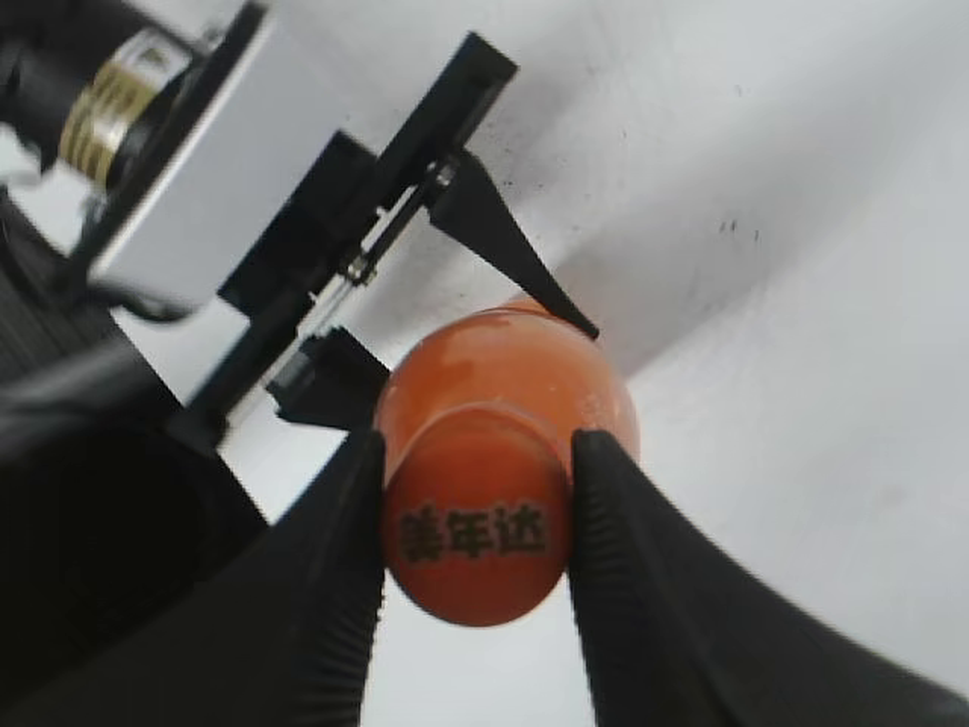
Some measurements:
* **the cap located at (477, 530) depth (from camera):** 0.110 meters.
